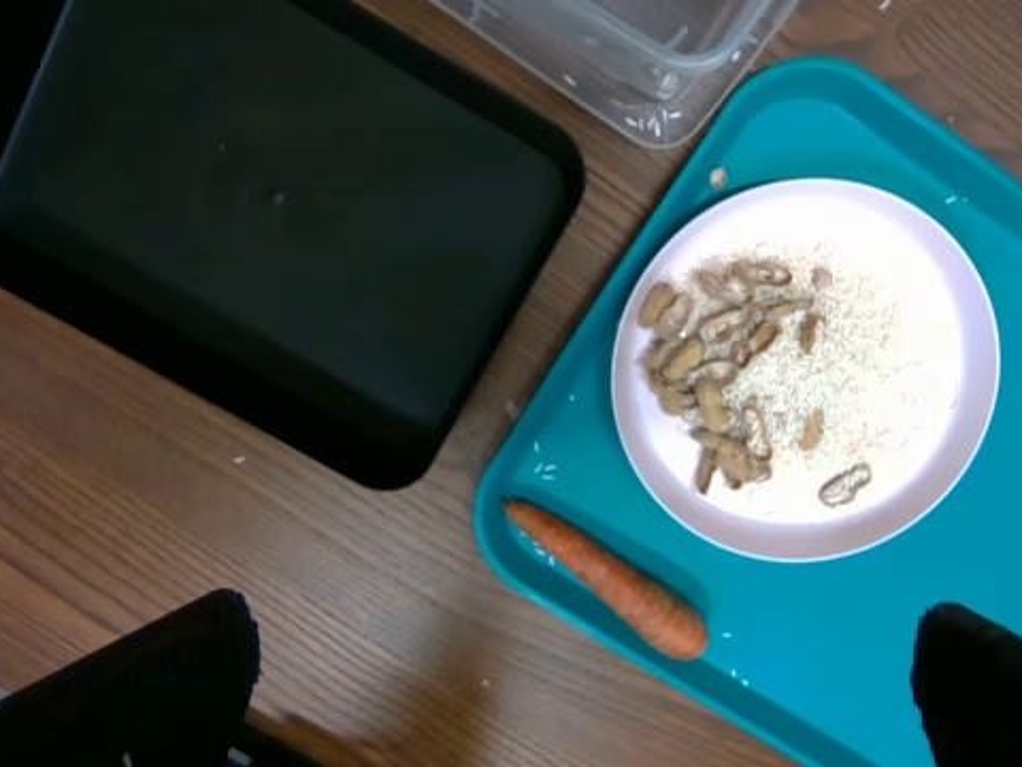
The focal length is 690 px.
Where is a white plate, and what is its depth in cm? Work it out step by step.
Position in the image: (820, 209)
Edge pixels: (666, 509), (944, 230)
Size in the image = √((944 - 666)² + (509 - 230)²) = 394 px
Physical size ≈ 18.9 cm
Distance from the camera = focal length × physical size / size in the image = 690 × 18.9 / 394 = 33.1 cm
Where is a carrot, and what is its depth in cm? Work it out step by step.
Position in the image: (654, 610)
Edge pixels: (510, 501), (703, 651)
Size in the image = √((703 - 510)² + (651 - 501)²) = 244 px
Physical size ≈ 12.6 cm
Distance from the camera = focal length × physical size / size in the image = 690 × 12.6 / 244 = 35.6 cm
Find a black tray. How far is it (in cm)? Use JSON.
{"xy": [109, 269], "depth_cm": 34.4}
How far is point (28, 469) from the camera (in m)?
0.363
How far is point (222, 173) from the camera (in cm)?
33.6
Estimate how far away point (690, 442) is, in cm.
35.2
